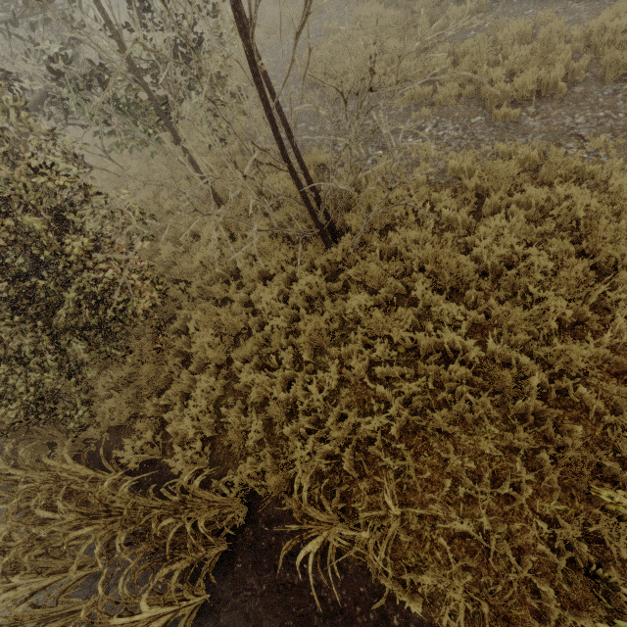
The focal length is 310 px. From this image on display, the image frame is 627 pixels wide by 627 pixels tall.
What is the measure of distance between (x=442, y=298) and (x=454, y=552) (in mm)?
3232

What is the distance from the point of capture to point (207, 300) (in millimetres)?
6773

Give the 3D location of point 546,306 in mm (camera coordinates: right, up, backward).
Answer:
(3059, 97, -4121)

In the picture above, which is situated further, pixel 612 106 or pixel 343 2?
pixel 343 2

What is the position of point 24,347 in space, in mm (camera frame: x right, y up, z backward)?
(-4177, -489, -4539)

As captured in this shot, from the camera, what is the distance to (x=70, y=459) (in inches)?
173

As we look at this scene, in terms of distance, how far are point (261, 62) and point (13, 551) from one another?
6.77 meters

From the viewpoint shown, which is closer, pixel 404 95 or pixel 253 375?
pixel 253 375

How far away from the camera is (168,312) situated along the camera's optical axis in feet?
22.6

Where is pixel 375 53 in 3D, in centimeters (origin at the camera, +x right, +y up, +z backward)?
(64, 266, -321)

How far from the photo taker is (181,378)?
570 cm

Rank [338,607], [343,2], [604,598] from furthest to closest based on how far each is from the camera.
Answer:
1. [343,2]
2. [338,607]
3. [604,598]

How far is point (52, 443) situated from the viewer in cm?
621

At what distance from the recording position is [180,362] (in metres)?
6.22

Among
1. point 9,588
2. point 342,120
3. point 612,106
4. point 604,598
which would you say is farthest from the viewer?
point 342,120

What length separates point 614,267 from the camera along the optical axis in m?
4.52

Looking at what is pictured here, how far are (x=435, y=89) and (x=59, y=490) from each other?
11441mm

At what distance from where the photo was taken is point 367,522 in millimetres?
3887

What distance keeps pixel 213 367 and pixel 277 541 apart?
288cm

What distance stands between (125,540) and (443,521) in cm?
463

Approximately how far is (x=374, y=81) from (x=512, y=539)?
36.2 ft

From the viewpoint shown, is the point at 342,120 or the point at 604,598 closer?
the point at 604,598

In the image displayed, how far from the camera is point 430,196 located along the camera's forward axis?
6309mm
